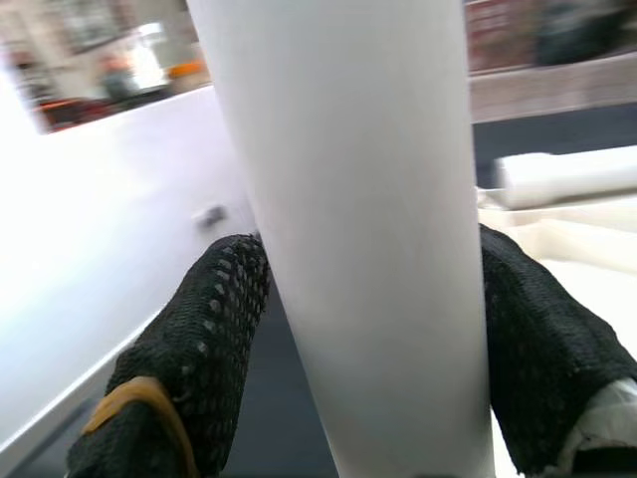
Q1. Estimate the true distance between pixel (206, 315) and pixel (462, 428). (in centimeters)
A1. Around 4.7 cm, point to point.

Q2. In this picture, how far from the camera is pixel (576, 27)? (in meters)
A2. About 0.942 m.

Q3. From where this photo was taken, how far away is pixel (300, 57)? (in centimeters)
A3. Around 5.2 cm.

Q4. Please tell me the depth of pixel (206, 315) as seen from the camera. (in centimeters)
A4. Looks like 6.4 cm.

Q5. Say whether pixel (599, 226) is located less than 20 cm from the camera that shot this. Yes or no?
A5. no

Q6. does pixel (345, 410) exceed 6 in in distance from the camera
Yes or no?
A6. no

